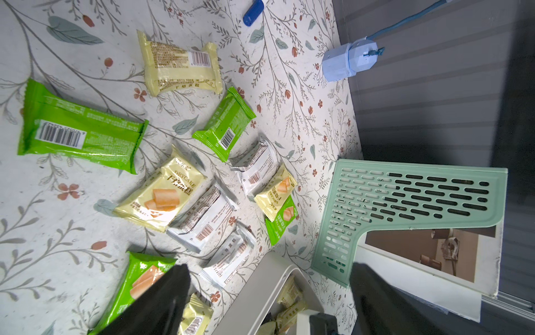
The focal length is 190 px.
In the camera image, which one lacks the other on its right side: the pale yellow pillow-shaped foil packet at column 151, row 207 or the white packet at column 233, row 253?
the white packet
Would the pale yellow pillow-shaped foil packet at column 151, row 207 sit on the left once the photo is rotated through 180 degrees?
no
